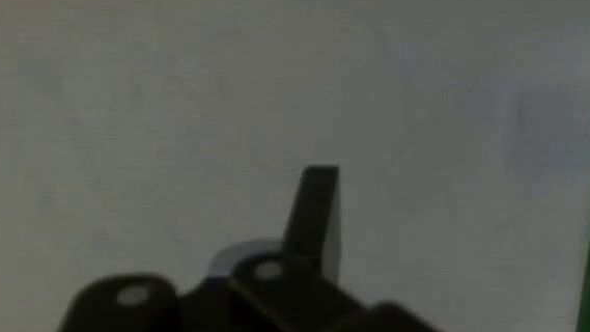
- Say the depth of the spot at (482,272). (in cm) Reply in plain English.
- From where the picture was taken, the spot at (482,272) is about 19.1 centimetres away.
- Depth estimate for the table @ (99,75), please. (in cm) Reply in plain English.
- Looking through the camera, the table @ (99,75) is about 18.6 centimetres away.
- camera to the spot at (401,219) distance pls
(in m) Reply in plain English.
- From where the picture was taken, the spot at (401,219) is about 0.188 metres away.
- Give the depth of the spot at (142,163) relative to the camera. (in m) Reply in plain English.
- The spot at (142,163) has a depth from the camera of 0.194 metres.
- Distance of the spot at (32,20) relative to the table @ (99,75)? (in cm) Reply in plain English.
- The straight-line distance between the table @ (99,75) and the spot at (32,20) is 1.9 centimetres.
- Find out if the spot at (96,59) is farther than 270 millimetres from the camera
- nope
